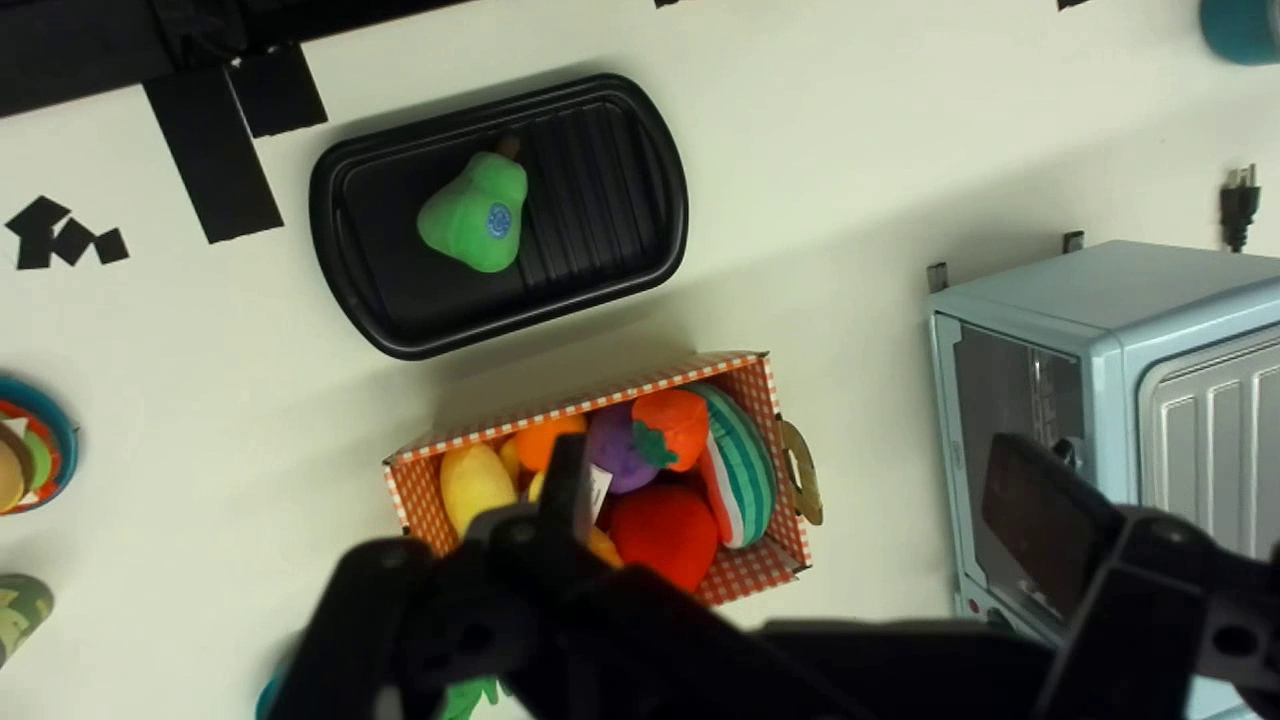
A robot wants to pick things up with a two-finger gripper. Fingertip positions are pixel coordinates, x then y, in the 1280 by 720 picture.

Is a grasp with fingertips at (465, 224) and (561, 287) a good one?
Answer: No

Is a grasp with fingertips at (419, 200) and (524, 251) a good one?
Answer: Yes

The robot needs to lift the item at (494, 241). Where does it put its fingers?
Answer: [[437, 180], [518, 264]]

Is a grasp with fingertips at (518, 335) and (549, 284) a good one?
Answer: No

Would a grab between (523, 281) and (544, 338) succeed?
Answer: Yes

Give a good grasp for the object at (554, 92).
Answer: [[535, 283], [548, 331]]

